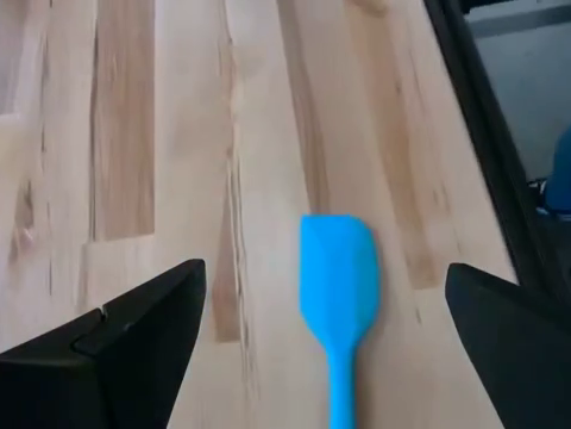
**Question:** How far is the blue spatula near 336,286 from where the picture was taken?
**Answer:** 187 mm

**Question:** Can you tell me which is farther away, the surface at 186,342 or the surface at 20,244?
**Answer:** the surface at 20,244

**Question:** By how much does the camera's distance to the surface at 301,398 exceed its distance to the surface at 88,343?
**Answer:** 120 mm

**Question:** I'm trying to figure out if the surface at 339,98 or the surface at 544,154 is closer to the camera. Which?
**Answer:** the surface at 339,98

**Question:** Checking: how far is the surface at 418,286 from my camera right now?
**Answer:** 196 mm

